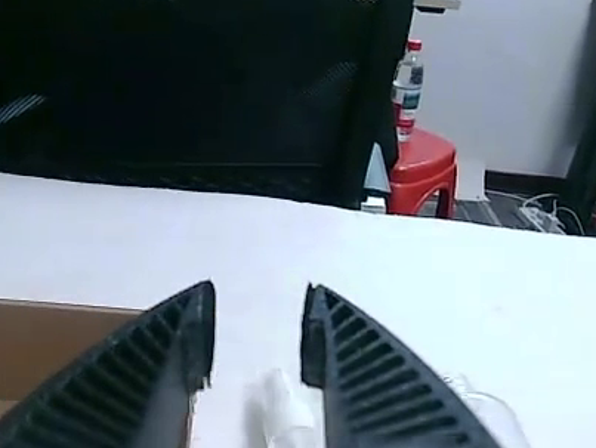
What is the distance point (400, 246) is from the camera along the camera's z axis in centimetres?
52.2

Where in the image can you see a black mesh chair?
[167, 39]

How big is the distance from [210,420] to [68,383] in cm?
24.8

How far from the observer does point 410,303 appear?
452 mm

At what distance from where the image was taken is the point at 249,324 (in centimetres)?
41.0

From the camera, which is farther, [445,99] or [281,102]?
[445,99]

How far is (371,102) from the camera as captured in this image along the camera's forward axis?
0.714 m

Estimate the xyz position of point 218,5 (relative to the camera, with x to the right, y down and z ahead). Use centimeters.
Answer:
(-7.7, -21.2, 63.6)

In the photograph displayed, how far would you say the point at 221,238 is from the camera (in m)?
0.500

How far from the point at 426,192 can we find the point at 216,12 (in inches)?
41.22

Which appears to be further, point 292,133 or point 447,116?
point 447,116

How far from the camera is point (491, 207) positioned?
2269 millimetres

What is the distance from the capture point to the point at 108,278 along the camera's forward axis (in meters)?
0.436

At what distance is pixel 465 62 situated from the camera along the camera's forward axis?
227.4cm

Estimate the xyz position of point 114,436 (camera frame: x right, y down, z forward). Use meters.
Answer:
(-0.026, 0.030, 0.093)

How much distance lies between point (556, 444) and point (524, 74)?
2.134m

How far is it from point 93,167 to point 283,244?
1.045 ft

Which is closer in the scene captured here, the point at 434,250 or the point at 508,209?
the point at 434,250
